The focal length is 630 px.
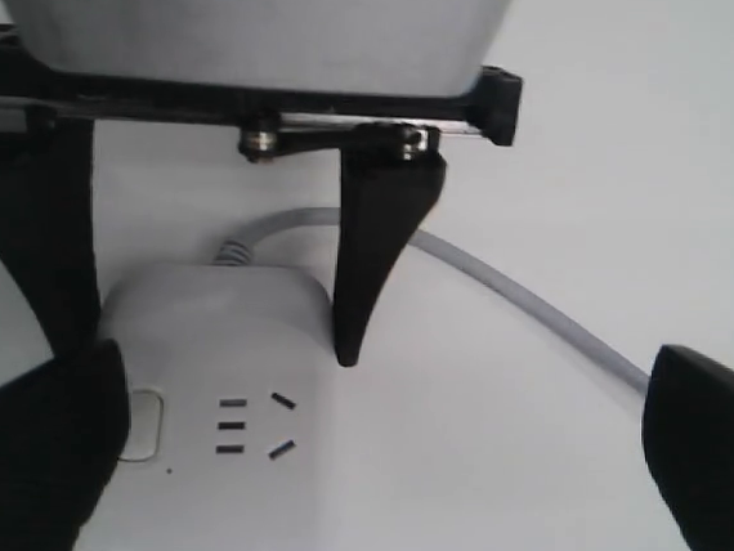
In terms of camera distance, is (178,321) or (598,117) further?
(598,117)

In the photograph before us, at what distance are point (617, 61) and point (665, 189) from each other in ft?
0.259

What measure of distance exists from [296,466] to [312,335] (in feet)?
0.131

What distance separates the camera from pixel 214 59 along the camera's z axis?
87 millimetres

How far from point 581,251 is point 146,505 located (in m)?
0.189

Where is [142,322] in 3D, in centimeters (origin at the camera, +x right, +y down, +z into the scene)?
(-6.9, 1.4, 19.8)

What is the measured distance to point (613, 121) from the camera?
0.992 feet

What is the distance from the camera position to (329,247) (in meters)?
0.251

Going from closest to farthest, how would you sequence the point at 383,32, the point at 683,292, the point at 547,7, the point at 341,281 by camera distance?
1. the point at 383,32
2. the point at 341,281
3. the point at 683,292
4. the point at 547,7

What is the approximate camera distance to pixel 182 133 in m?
0.266

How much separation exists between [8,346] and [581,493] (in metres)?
0.200

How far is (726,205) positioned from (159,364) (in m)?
0.252

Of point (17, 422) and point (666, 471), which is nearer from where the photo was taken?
point (17, 422)

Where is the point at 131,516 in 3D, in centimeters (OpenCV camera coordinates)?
(-6.3, 6.4, 17.5)

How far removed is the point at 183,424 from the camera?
18.7 cm

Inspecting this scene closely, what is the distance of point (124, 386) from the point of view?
0.405 feet

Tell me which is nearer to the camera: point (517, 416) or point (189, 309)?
point (189, 309)

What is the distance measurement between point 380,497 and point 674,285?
5.94 inches

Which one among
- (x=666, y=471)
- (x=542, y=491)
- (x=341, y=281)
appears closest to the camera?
(x=666, y=471)

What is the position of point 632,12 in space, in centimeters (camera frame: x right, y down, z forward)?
(14.5, -14.3, 34.0)

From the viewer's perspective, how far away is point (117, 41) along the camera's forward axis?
8.4cm

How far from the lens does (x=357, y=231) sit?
0.171 metres

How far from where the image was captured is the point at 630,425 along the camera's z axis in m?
0.236
